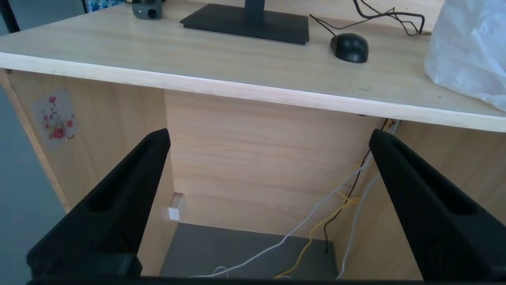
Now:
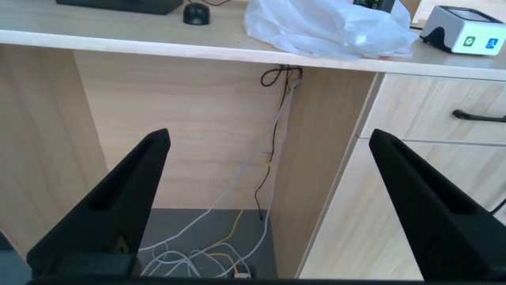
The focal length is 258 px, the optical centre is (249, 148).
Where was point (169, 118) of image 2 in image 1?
[246, 139]
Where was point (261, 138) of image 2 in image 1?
[341, 168]
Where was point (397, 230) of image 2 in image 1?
out of view
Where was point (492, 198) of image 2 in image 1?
out of view
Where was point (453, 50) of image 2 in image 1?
out of view
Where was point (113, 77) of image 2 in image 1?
[196, 94]
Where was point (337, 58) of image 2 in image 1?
out of view
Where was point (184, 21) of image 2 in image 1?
[337, 56]
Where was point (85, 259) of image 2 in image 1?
on the gripper
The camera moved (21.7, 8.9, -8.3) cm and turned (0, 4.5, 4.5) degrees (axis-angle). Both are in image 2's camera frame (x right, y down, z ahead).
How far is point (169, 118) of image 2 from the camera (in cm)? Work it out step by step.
Match in image 1: (246, 139)
Lens distortion: small
Corrected for the turn = (246, 139) rotated by (0, -4.5, -4.5) degrees = (225, 140)
Parallax in x = 225 - 169 = 56 px
Pixels from centre = 225 - 249 = -24 px
Depth = (focal length · move right - pixels from centre · move ahead) / parallax = (258 · 21.7 - (-24) · (-8.3)) / 56 = (5598.6 - 199.2) / 56 = 5399.4 / 56 = 96.4 cm
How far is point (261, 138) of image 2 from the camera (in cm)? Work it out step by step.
Match in image 1: (341, 168)
Lens distortion: small
Corrected for the turn = (341, 168) rotated by (0, -4.5, -4.5) degrees = (320, 161)
Parallax in x = 320 - 261 = 59 px
Pixels from centre = 320 - 249 = 71 px
Depth = (focal length · move right - pixels from centre · move ahead) / parallax = (258 · 21.7 - 71 · (-8.3)) / 59 = (5598.6 - (-589.3)) / 59 = 6187.9 / 59 = 104.9 cm
